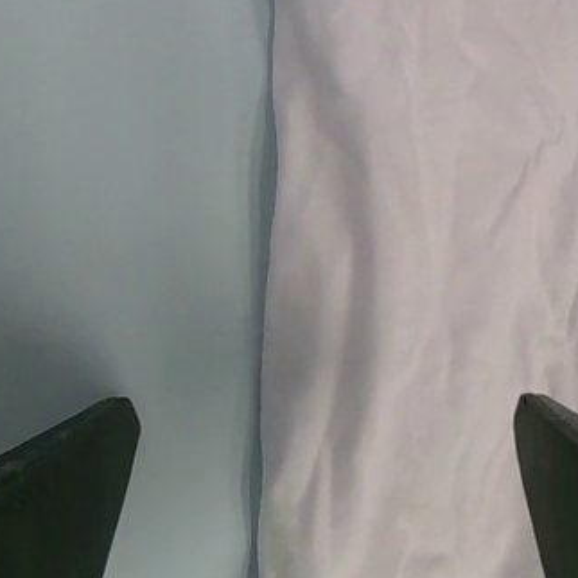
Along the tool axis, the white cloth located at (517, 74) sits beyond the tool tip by 3.7 in.
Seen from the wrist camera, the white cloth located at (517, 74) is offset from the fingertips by 2.2 in right.
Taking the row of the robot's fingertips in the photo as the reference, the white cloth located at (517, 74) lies above it.
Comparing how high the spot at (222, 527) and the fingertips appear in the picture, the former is lower.
